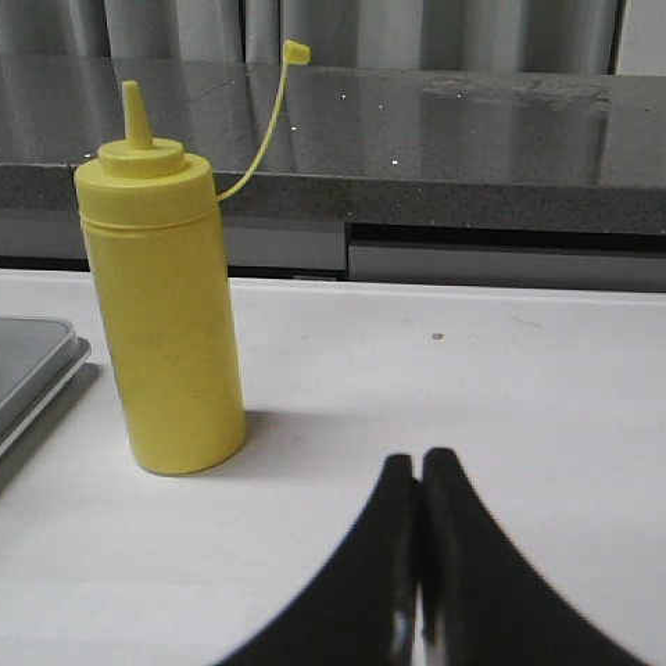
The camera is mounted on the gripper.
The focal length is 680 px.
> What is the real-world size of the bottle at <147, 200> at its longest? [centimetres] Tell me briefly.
The maximum extent of the bottle at <147, 200> is roughly 19.8 cm.
